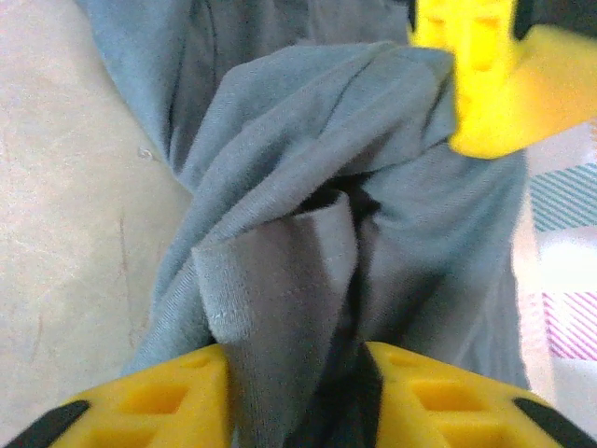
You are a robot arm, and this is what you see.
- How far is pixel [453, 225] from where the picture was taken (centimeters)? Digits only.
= 10.4
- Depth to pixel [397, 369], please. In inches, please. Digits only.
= 3.0
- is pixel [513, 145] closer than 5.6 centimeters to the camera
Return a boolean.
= false
